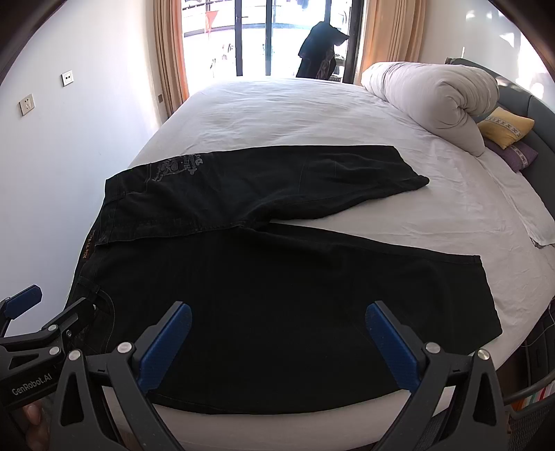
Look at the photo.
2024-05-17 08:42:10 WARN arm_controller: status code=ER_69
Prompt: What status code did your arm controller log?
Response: ER_69

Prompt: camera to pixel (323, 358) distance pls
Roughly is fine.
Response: 0.21m.

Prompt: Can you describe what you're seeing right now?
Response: I see a black garment spread out on a bed with white bedding, with a rolled-up duvet and pillows near the headboard, a bright window behind, and black and blue gripper arms in the foreground.

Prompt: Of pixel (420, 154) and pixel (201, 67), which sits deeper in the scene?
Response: Pixel (201, 67) is further.

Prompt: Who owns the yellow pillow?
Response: I can't tell from the photo who owns it.

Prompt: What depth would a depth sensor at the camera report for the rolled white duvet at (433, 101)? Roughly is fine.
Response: Depth: 0.57m.

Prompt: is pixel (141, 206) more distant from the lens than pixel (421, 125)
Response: no

